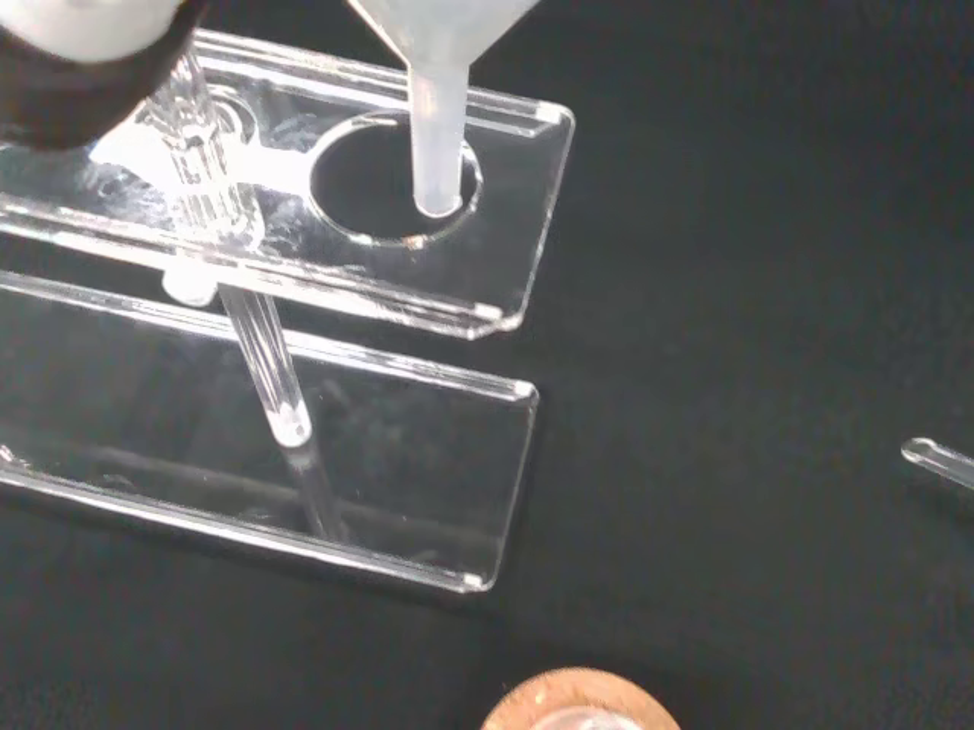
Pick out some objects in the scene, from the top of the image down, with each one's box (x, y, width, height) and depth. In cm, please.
- clear acrylic rack: [0, 30, 574, 309]; 25.6 cm
- round wooden object: [482, 668, 197, 62]; 32.6 cm

